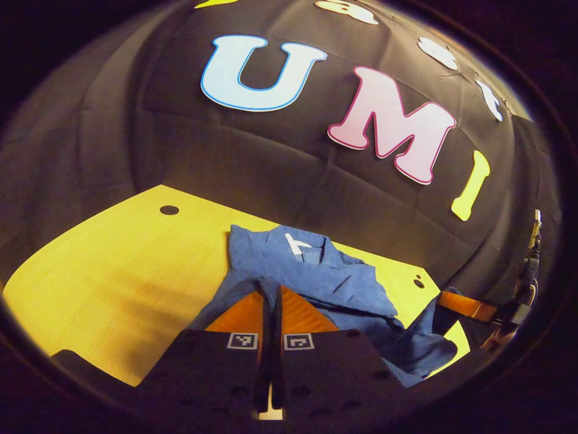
Need to know the nearer one: point <264, 87> or point <334, 226>.
a) point <334, 226> b) point <264, 87>
Answer: b) point <264, 87>
For the yellow wooden tabletop at <127, 271> and point <234, 333>, which is farther from the camera?
a) point <234, 333> b) the yellow wooden tabletop at <127, 271>
Answer: b) the yellow wooden tabletop at <127, 271>
need distance point <264, 87> to the yellow wooden tabletop at <127, 271>
a) 29.4 cm b) 15.6 cm c) 55.5 cm d) 8.3 cm
Answer: c) 55.5 cm
Is point <401, 168> or point <165, 322> the nearer one?
a) point <165, 322> b) point <401, 168>
Answer: a) point <165, 322>
Tell me how far into the scene point <123, 272> sits, measured from the camera.
a) 32.2 cm b) 10.3 cm c) 15.1 cm d) 22.1 cm
Answer: d) 22.1 cm
Need depth of point <307, 169> from the camera.
a) 25.1 cm b) 50.4 cm
Answer: b) 50.4 cm
Let me check the distance from point <234, 333> to point <307, 169>.
a) 48.6 cm b) 89.9 cm
Answer: a) 48.6 cm
